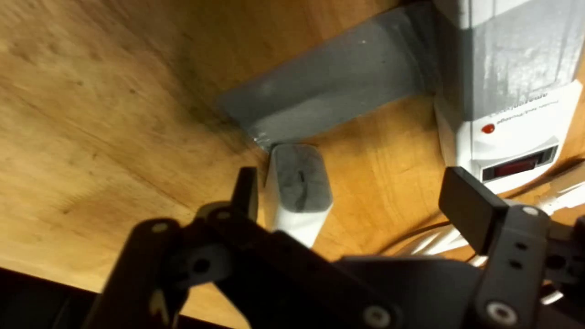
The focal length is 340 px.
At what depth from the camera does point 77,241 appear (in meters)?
0.23

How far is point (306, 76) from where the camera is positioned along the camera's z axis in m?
0.15

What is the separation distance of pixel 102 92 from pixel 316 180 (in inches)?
3.94

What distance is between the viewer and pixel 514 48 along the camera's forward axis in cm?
11.4

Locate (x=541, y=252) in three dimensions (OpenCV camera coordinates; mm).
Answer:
(62, 22, 84)

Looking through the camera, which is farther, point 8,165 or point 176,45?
point 8,165

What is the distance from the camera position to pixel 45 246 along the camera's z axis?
0.22 meters

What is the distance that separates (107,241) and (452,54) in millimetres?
235

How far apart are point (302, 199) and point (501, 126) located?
92mm

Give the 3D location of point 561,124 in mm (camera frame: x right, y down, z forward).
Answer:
(116, -18, 146)

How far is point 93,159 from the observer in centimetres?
16.7

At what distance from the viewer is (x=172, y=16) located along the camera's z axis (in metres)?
0.12

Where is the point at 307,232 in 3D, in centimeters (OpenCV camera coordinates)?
(0.7, 3.3, 16.6)

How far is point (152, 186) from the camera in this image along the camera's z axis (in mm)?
190

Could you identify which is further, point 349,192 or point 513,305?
point 349,192

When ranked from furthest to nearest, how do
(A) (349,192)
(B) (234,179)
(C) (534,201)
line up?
(C) (534,201) → (A) (349,192) → (B) (234,179)

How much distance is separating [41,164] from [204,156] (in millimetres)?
77

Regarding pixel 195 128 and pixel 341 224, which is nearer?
pixel 195 128

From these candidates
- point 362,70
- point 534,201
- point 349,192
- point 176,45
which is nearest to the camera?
point 176,45

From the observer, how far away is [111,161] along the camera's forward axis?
170mm

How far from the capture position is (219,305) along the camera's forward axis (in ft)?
1.25

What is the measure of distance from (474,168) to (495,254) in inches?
3.81

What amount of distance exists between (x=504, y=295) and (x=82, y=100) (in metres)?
0.16
